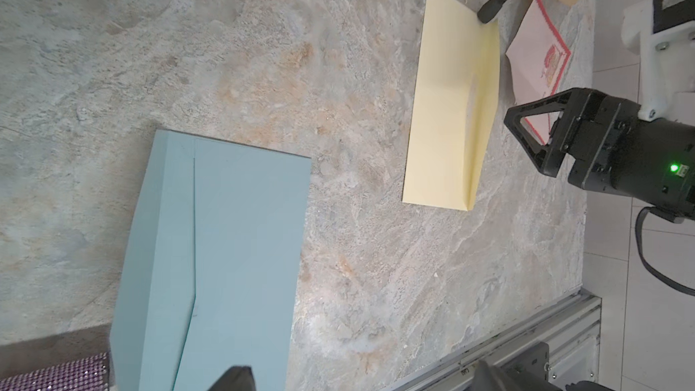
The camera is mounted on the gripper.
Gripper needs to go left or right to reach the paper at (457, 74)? right
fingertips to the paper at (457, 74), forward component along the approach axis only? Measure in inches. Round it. 13
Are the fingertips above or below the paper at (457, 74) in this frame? below
